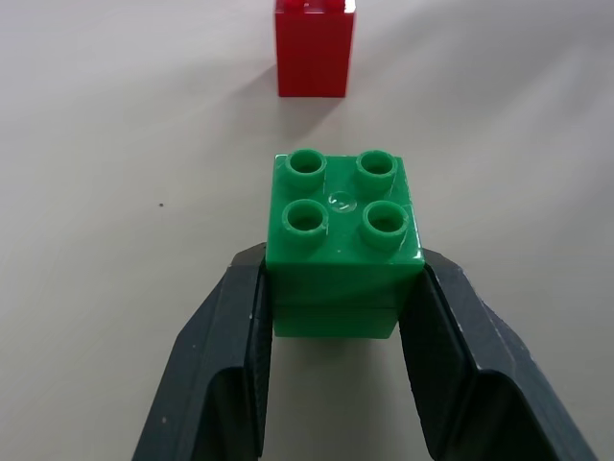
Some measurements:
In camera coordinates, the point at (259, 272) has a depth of 7.7 cm.
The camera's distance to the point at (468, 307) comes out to 6.6 cm.
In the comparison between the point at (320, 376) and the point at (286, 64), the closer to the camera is the point at (320, 376).
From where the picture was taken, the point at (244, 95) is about 17.6 cm away.
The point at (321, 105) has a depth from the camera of 17.0 cm.
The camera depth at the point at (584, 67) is 17.8 cm.
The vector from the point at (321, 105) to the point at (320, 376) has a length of 12.3 cm.
